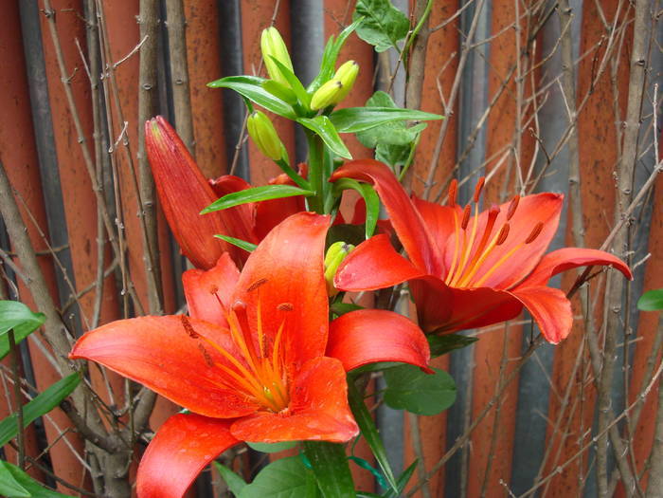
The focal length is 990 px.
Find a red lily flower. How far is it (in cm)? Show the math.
Position in the image: (249, 355)
Endpoints: (164, 395), (391, 312)
Apparent span = √((391 - 164)² + (395 - 312)²) = 242 px
Actual span ≈ 11.0 cm
Depth = focal length × actual span / apparent span = 990 × 11.0 / 242 = 45.0 cm
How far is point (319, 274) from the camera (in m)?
0.447
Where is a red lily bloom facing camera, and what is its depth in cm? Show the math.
Position in the image: (468, 256)
Endpoints: (331, 179), (630, 276)
Apparent span = √((630 - 331)² + (276 - 179)²) = 314 px
Actual span ≈ 15.3 cm
Depth = focal length × actual span / apparent span = 990 × 15.3 / 314 = 48.2 cm
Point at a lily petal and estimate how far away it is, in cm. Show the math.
Position in the image: (170, 360)
Endpoints: (88, 332), (257, 406)
Apparent span = √((257 - 88)² + (406 - 332)²) = 184 px
Actual span ≈ 8.3 cm
Depth = focal length × actual span / apparent span = 990 × 8.3 / 184 = 44.7 cm
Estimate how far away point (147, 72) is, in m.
0.618
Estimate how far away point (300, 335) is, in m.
0.458
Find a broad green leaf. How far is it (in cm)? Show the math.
Position in the image: (255, 196)
Endpoints: (200, 212), (312, 192)
Apparent span = √((312 - 200)² + (212 - 192)²) = 114 px
Actual span ≈ 5.2 cm
Depth = focal length × actual span / apparent span = 990 × 5.2 / 114 = 45.2 cm
